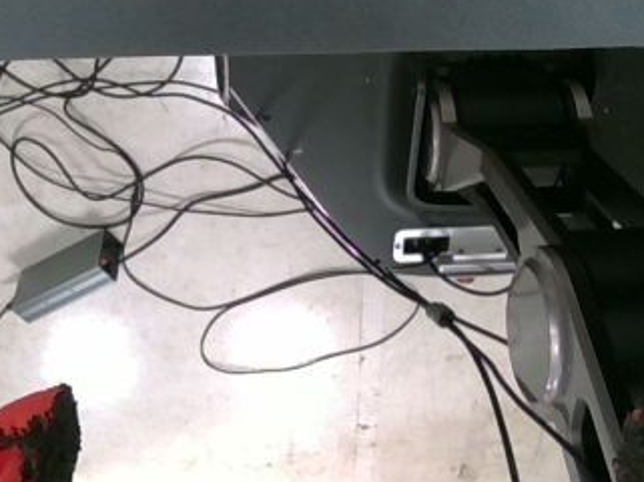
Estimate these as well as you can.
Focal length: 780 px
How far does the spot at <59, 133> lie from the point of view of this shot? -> 49.5 inches.
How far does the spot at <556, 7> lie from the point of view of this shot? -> 7.9 inches.
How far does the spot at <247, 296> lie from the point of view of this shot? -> 60.6 inches.
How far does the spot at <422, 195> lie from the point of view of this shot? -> 38.0 inches.
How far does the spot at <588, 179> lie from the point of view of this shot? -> 30.5 inches.
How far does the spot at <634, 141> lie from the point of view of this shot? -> 37.8 inches.
